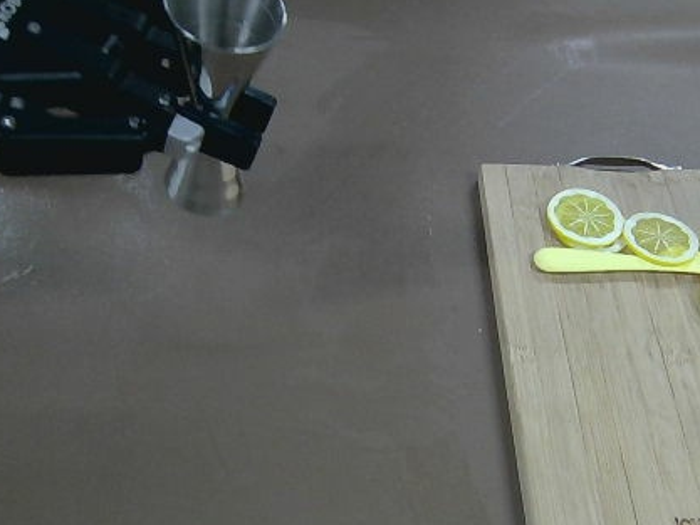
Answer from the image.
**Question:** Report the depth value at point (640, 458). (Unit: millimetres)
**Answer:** 469

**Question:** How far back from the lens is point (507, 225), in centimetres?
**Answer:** 59

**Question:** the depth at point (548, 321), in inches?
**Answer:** 21

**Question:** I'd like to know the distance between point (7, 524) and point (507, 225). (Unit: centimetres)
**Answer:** 39

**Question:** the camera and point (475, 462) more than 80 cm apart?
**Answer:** no

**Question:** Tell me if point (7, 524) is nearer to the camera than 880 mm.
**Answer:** yes

